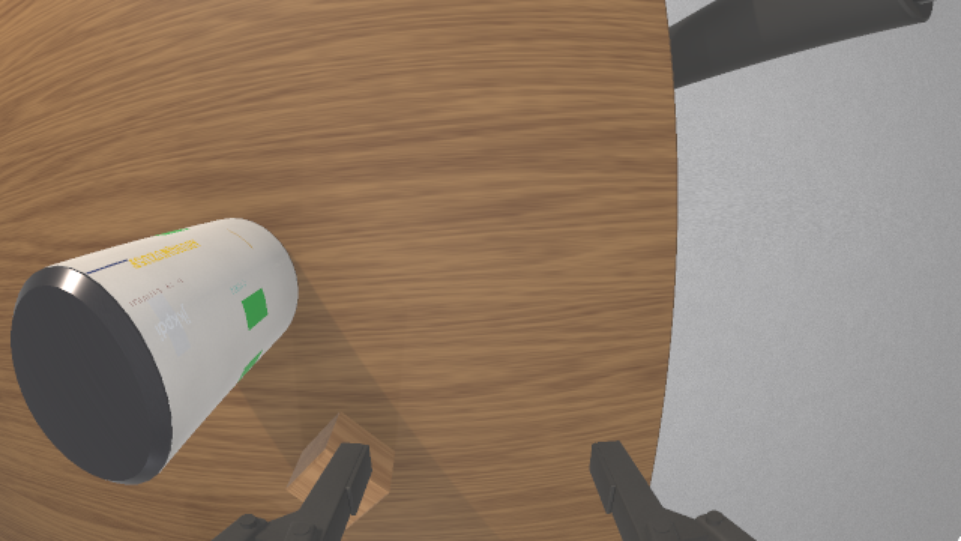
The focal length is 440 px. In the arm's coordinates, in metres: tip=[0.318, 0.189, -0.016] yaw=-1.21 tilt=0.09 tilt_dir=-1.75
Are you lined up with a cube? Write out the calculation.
Cube: pixel (320, 459)
Where the gripper would land: (466, 362)
Gap right in the picture ≈ -0.071 m
Gap up in the picture ≈ -0.031 m
Picture right, in the arm's axes = (cos(yaw), sin(yaw)) = (cos(-1.21), sin(-1.21)) = (0.353, -0.936)
Picture up, in the arm's axes = (-sin(yaw), cos(yaw)) = (0.936, 0.353)
Move = gap right · picture right + gap up · picture up = -0.071 · (0.353, -0.936) + (-0.031) · (0.936, 0.353) = (-0.054, 0.056) m
New position = tip + move = (0.318, 0.189) + (-0.054, 0.056) = (0.264, 0.245) m
Length of the move = √((-0.054)² + 0.056²) = 0.078 m
Lined up (within 0.02 m)? 0.078 ≥ 0.02, so no
